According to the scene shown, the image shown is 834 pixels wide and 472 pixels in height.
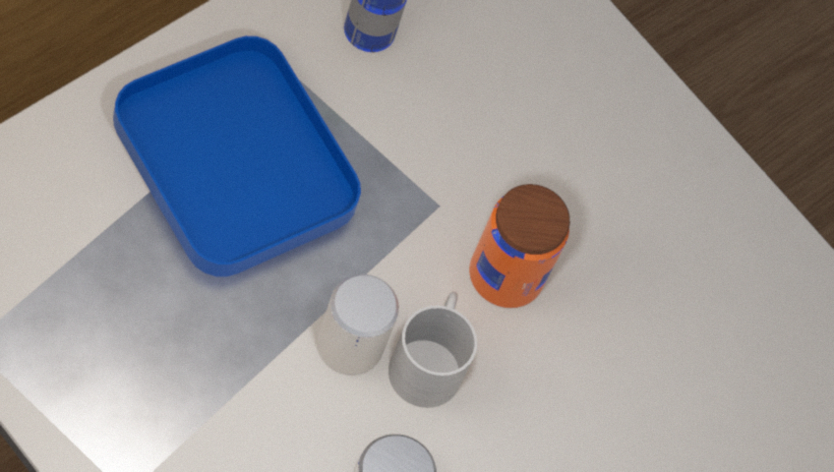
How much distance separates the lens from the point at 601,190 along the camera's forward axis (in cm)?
288.6

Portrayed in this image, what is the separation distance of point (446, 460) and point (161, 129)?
0.50 meters

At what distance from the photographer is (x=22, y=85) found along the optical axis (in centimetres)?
344.2

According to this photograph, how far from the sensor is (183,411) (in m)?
2.67

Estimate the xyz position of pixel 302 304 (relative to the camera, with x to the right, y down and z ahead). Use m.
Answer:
(-0.127, 0.076, 2.754)

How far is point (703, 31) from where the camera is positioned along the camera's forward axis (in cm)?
412.3

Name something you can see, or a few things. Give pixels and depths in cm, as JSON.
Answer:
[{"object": "mug", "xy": [433, 355], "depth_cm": 275.0}, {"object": "can", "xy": [358, 324], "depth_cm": 263.4}]

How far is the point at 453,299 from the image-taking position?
2701 millimetres

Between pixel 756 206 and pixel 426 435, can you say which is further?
pixel 756 206

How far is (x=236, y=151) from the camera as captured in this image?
282.1 cm

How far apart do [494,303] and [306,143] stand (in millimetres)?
286

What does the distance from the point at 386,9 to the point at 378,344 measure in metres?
0.41

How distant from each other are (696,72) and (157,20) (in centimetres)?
97.7

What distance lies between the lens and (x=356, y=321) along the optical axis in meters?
2.63

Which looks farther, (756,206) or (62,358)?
(756,206)

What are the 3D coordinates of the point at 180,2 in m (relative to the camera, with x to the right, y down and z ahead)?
(-0.341, -0.337, 3.580)

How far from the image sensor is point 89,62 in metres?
3.53
